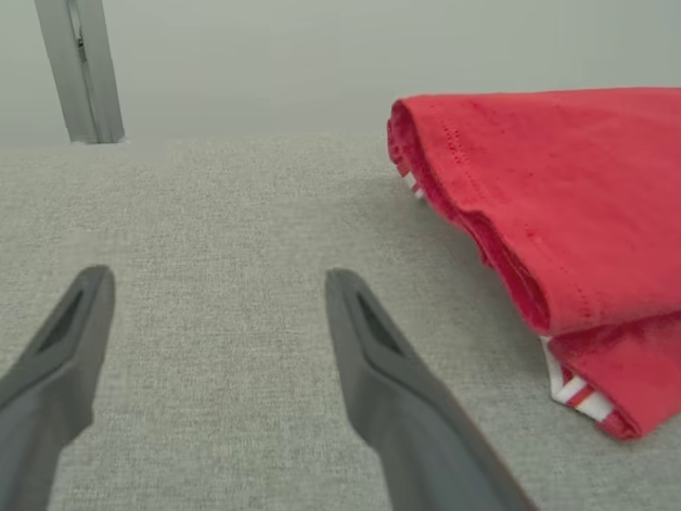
From the lens, the garment at <646, 196> is about 0.25 metres away.
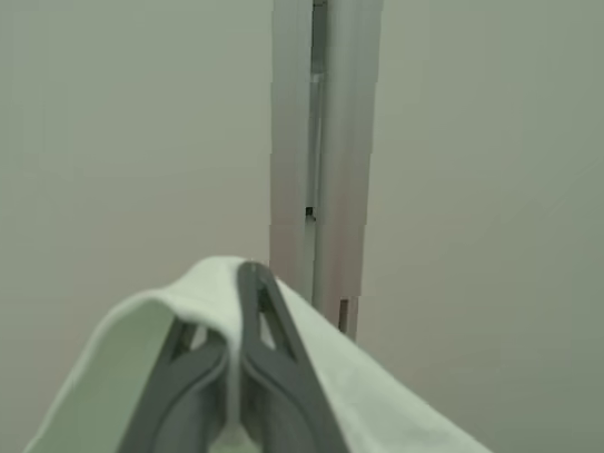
From the lens, the spot at pixel <259, 148> is about 0.39 metres away.
